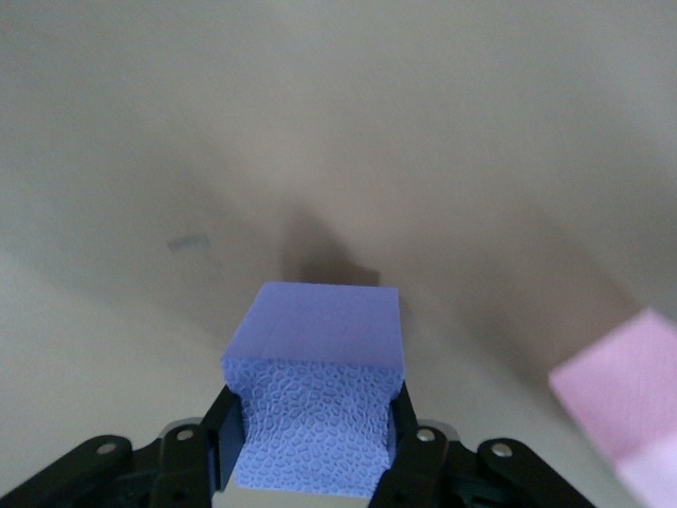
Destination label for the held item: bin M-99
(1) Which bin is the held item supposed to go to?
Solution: Bin M-99
(2) Am I right that the purple block at (317, 360) is closer to the camera than the spot at pixel (53, 445), or not?
Solution: yes
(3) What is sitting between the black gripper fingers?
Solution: A violet-blue block with a bumpy, textured side is between the fingers.
(4) How far is it from the spot at pixel (656, 199) over to the purple block at (317, 360)?
Solution: 0.168m
(5) How far does the spot at pixel (658, 455) lie from the point of view of this shot?
Solution: 0.159m
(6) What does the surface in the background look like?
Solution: A plain, pale grey-beige surface
(7) What's the z-distance of the spot at pixel (197, 467) from the camera?
Solution: 0.094m
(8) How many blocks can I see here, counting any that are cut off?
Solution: Two
